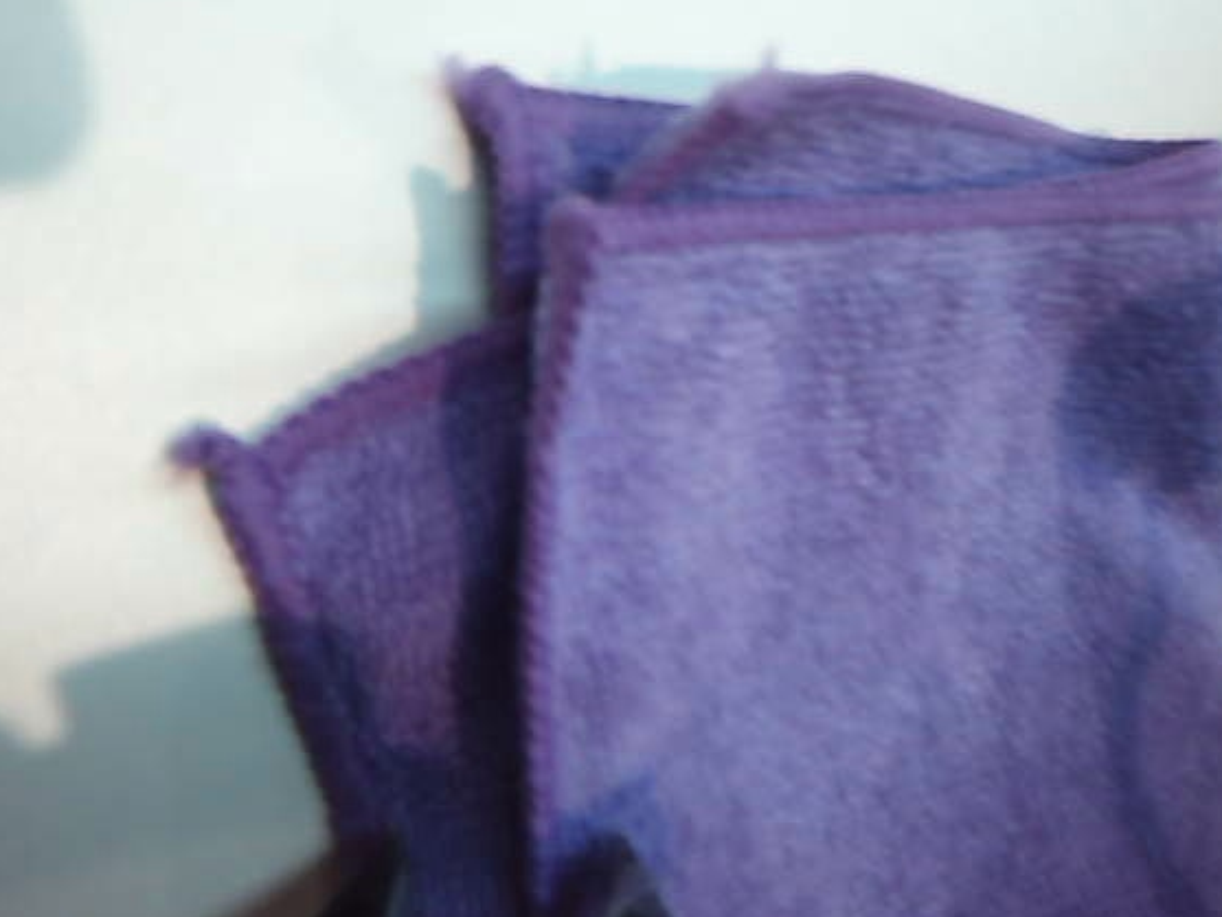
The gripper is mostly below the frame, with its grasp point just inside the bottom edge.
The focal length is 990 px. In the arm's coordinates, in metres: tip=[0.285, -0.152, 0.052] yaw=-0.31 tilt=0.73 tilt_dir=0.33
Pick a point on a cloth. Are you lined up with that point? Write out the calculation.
Cloth: at (850, 562)
Spot straight below the gripper: (433, 811)
Error right in the image: about 0.061 m
Error up in the image: about 0.022 m
Image right, in the arm's axes = (cos(yaw), sin(yaw)) = (cos(-0.31), sin(-0.31)) = (0.952, -0.305)
Image up, in the arm's axes = (-sin(yaw), cos(yaw)) = (0.305, 0.952)
Move = error right * image right + error up * image up = 0.061 * (0.952, -0.305) + 0.022 * (0.305, 0.952) = (0.065, 0.002) m
New position = tip + move = (0.285, -0.152) + (0.065, 0.002) = (0.350, -0.150) m
Length of the move = sqrt(0.065^2 + 0.002^2) = 0.065 m
Lined up (within 0.02 m)? 0.065 >= 0.02, so no
